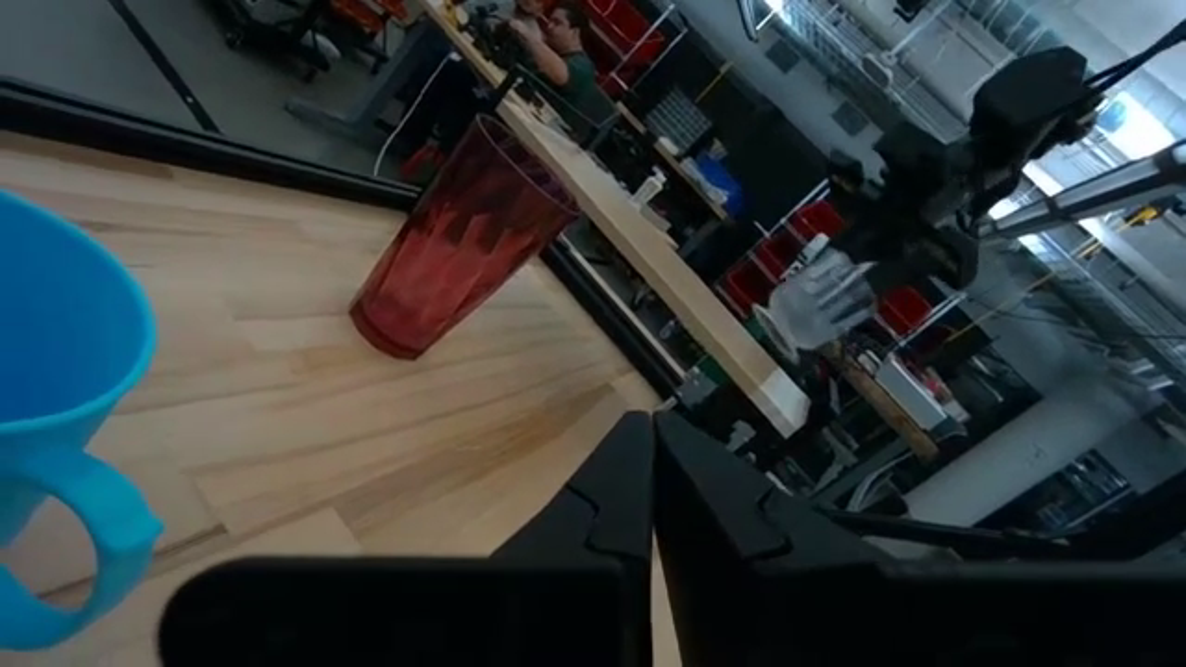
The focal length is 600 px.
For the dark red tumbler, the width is 7 cm.
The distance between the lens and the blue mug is 18 cm.
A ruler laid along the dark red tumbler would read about 17 cm.
